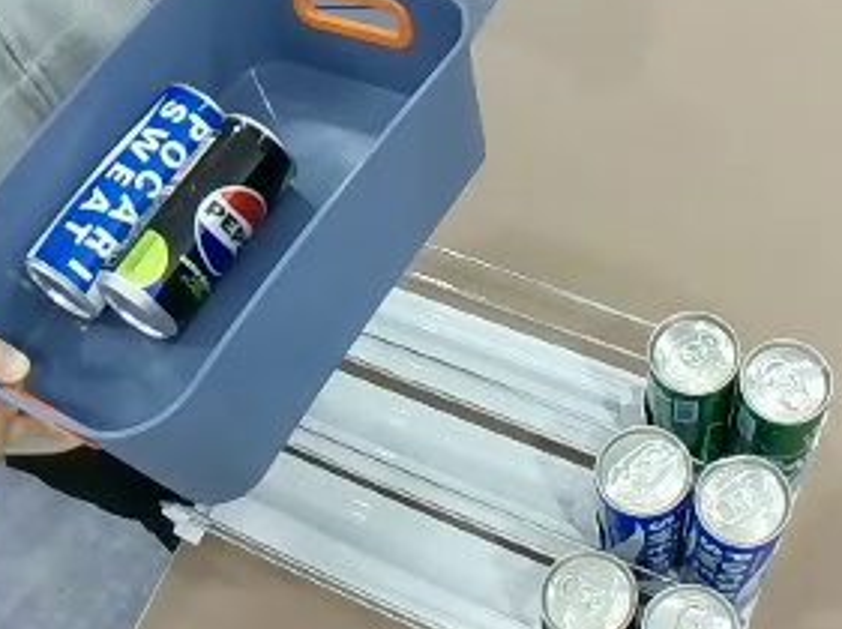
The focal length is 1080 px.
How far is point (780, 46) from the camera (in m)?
0.87
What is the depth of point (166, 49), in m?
0.56
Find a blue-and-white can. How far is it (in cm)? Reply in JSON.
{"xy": [163, 145], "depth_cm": 53.8}
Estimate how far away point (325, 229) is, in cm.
47.8
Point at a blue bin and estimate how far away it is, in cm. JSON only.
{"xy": [343, 61], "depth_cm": 60.2}
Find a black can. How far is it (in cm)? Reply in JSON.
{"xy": [229, 190], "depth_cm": 52.3}
